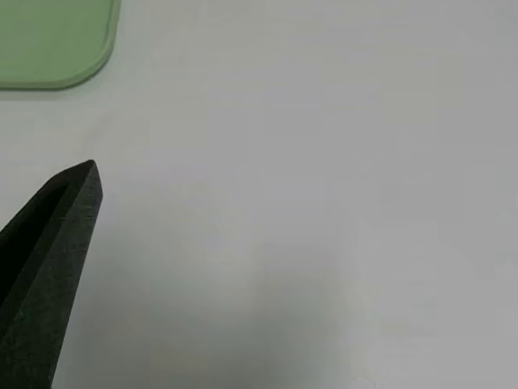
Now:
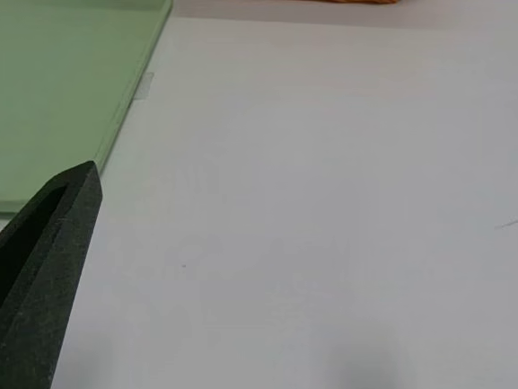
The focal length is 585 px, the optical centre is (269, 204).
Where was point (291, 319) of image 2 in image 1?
[270, 168]
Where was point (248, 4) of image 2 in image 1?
out of view
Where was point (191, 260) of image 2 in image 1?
[195, 122]
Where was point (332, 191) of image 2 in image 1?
[302, 53]
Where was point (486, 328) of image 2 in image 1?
[407, 169]
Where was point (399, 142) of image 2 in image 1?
out of view
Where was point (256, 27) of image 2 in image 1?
out of view
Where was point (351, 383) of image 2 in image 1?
[311, 213]
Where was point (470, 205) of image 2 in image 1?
[412, 62]
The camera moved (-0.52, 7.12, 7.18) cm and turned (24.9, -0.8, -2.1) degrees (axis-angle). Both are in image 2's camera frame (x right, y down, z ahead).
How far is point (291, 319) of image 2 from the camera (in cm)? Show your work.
Same point in image 1: (270, 168)
Lens distortion: small
Corrected for the turn = (270, 168) rotated by (-24.9, 0.8, 2.1) degrees = (275, 433)
Disparity in y = 433 - 319 = 114 px
Pixels from centre = 433 - 204 = 229 px
Depth = (focal length * move down - pixels from centre * move ahead) / disparity = (585 * 7.12 - 229 * 7.18) / 114 = (4165.2 - 1644.22) / 114 = 2520.98 / 114 = 22.1 cm
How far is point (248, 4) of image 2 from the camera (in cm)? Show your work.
Same point in image 1: out of view, so can't triangulate
Depth by eye ≈ 44.0 cm
